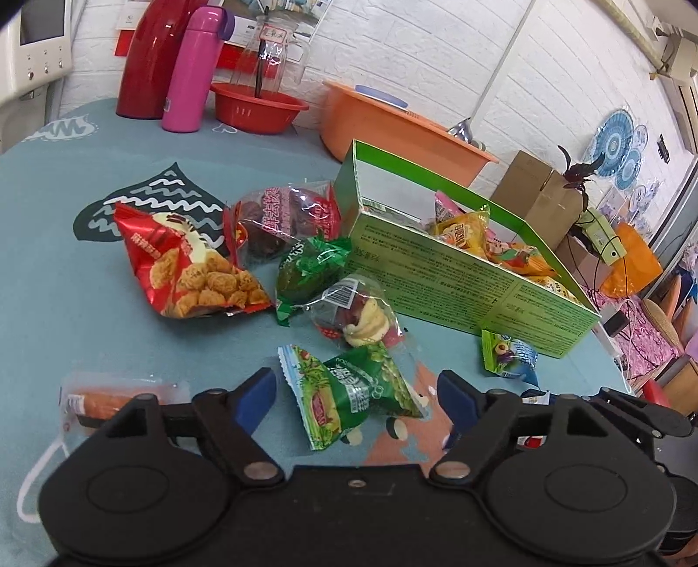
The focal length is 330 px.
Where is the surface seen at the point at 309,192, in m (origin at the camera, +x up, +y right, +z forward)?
(0.083, -0.037, 0.241)

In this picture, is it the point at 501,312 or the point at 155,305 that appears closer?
the point at 155,305

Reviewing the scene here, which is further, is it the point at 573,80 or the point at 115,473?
the point at 573,80

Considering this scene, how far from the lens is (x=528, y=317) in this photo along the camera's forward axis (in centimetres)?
25.8

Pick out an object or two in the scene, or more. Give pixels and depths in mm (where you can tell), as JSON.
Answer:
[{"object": "clear biscuit pack", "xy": [358, 318]}, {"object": "dark red date pack", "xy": [284, 217], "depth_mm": 216}, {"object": "sausage", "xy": [104, 399], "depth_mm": 96}, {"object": "green pea packet", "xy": [353, 392], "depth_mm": 140}, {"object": "red nugget bag", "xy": [183, 266], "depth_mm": 139}, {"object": "green box", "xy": [458, 279], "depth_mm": 227}]

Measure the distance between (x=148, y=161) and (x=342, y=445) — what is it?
0.339 metres

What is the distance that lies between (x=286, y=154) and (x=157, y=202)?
0.244 m

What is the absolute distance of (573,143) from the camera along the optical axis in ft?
2.659

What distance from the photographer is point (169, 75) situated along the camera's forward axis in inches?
13.84

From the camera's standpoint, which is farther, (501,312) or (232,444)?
(501,312)

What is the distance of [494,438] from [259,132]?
0.536 meters

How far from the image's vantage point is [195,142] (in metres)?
0.356

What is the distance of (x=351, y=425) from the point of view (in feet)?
0.460

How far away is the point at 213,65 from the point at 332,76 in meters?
0.297

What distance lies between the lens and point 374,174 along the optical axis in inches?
14.74

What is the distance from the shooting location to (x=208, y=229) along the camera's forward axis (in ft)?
0.764

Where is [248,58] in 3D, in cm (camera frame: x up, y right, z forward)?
(42.0, -19.1, 42.7)

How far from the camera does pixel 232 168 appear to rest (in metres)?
0.330
